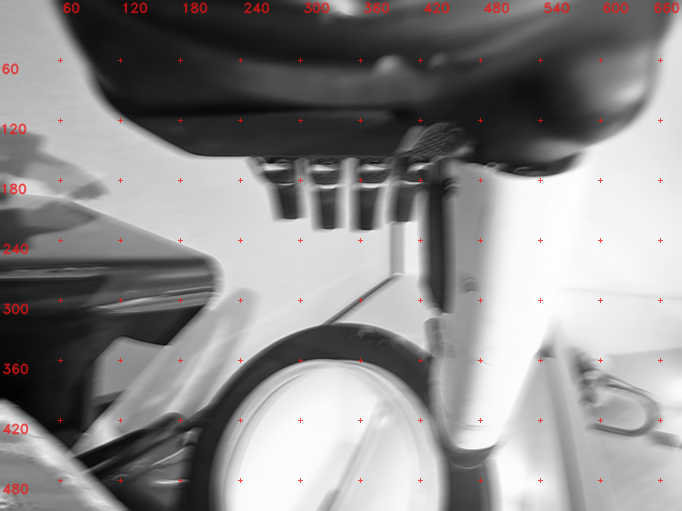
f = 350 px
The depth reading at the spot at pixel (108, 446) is 13.3 inches.
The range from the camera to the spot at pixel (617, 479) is 40.2 inches.
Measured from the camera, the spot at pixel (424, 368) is 19.8 inches away.
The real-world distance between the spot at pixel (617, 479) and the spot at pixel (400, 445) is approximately 40.8 inches.
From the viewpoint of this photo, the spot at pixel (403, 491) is 16.4 inches away.
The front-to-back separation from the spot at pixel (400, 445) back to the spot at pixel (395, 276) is 54.2 inches.
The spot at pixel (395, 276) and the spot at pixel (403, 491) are 55.7 inches apart.
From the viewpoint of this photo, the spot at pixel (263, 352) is 23.9 inches away.
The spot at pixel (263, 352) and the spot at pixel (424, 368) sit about 11.1 inches from each other.
